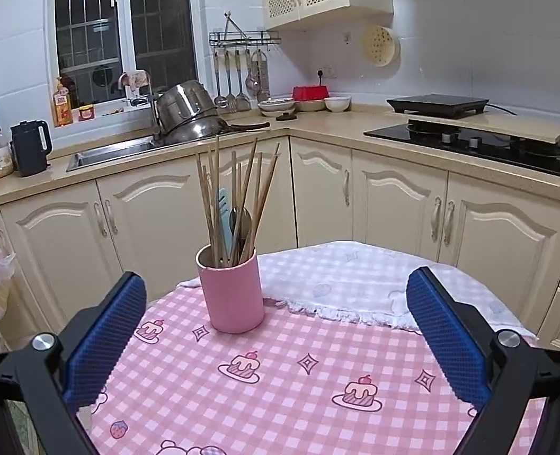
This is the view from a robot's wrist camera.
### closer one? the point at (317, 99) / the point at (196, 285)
The point at (196, 285)

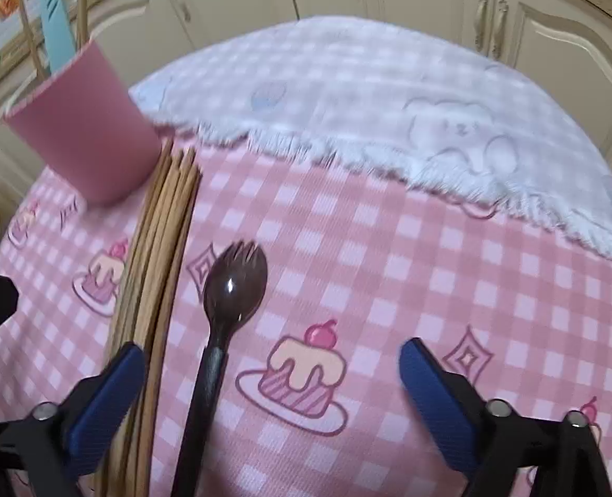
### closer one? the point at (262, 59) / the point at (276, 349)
The point at (276, 349)

